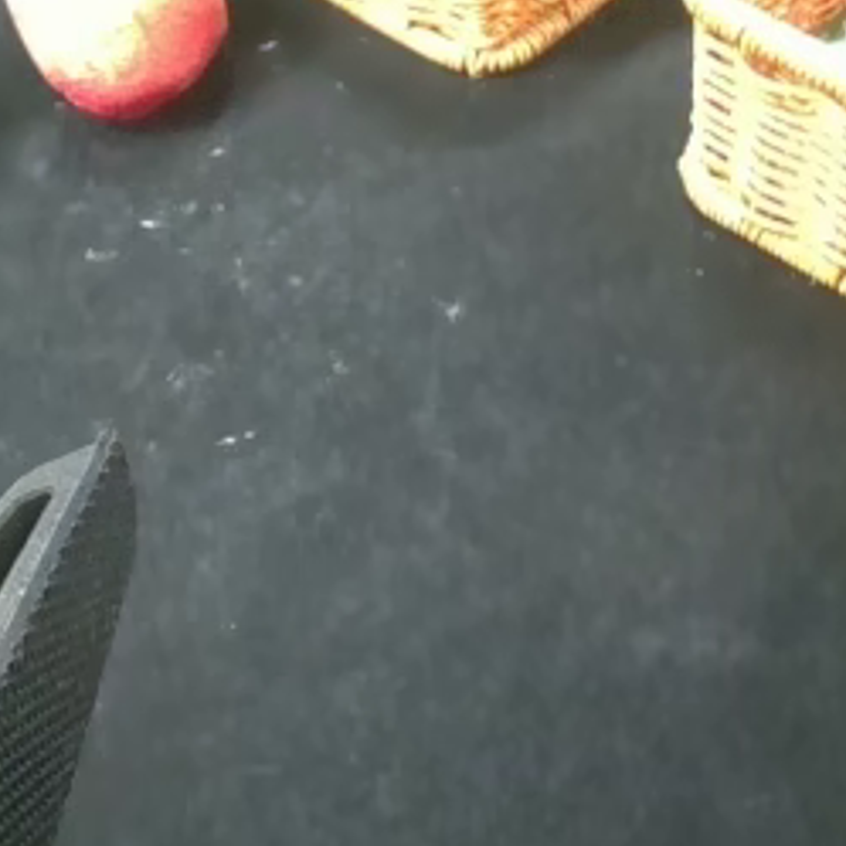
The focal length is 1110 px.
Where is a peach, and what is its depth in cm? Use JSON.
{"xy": [113, 8], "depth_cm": 35.3}
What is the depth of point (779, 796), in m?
0.240
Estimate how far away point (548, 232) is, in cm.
33.5
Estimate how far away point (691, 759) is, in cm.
24.8
